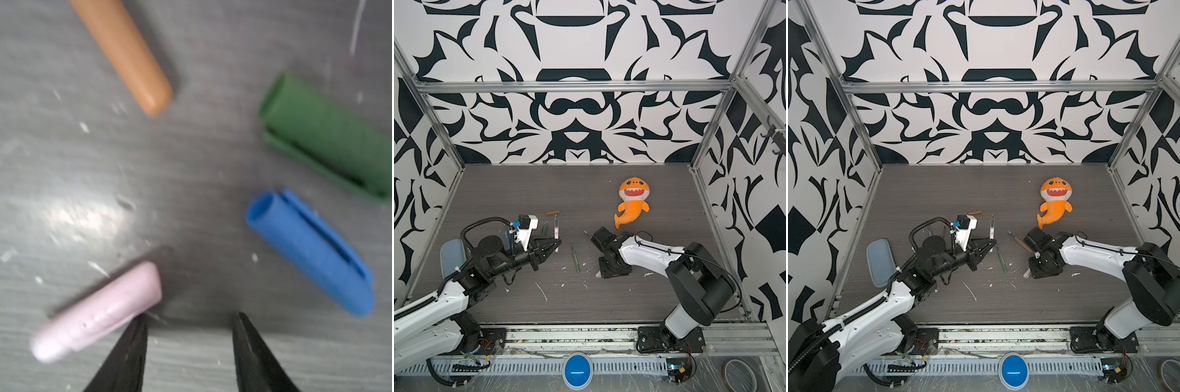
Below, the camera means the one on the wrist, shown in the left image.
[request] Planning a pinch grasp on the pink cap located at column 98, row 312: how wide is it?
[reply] Roughly 1.7cm
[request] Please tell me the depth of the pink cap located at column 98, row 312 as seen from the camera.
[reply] Roughly 8.5cm
